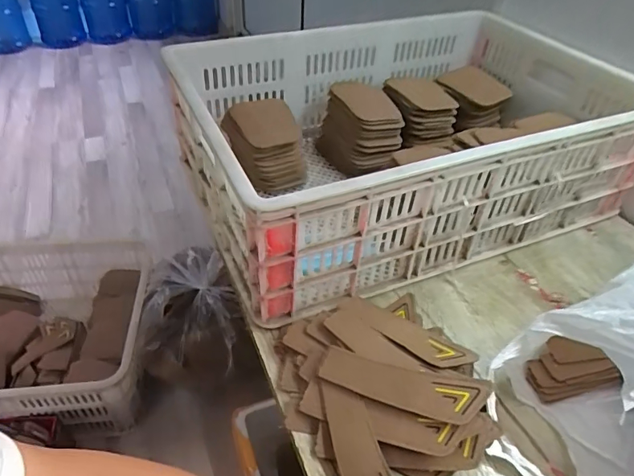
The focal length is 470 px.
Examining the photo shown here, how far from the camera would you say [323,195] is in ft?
1.444

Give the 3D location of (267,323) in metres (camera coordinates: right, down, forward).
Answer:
(-0.058, 0.100, 0.544)

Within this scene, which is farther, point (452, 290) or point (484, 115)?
point (484, 115)

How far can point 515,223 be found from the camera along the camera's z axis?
0.646 m

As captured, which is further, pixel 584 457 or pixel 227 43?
pixel 227 43

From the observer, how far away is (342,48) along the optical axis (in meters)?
0.838

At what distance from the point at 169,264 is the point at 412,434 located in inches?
31.10

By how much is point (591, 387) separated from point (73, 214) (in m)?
1.742

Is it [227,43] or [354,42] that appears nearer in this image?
[227,43]

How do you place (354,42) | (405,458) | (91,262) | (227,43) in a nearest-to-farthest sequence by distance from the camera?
(405,458), (227,43), (354,42), (91,262)

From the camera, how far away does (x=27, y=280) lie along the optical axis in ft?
4.151

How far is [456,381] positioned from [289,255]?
7.88 inches

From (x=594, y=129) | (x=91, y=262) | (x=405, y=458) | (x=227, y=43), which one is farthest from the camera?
(x=91, y=262)

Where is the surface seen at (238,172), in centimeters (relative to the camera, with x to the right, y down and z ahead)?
(-7.5, -6.2, 44.3)

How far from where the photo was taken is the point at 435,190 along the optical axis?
52.6cm

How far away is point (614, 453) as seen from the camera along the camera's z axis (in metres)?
0.454

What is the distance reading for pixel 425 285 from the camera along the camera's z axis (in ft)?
2.050

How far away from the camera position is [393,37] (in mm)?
868

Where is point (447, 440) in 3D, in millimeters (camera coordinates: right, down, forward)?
(114, 177, 412)

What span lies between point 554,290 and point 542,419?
0.671 ft

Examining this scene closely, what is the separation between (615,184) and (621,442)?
1.292 ft

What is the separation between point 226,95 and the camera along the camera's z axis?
31.97 inches

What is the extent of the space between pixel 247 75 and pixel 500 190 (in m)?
0.486
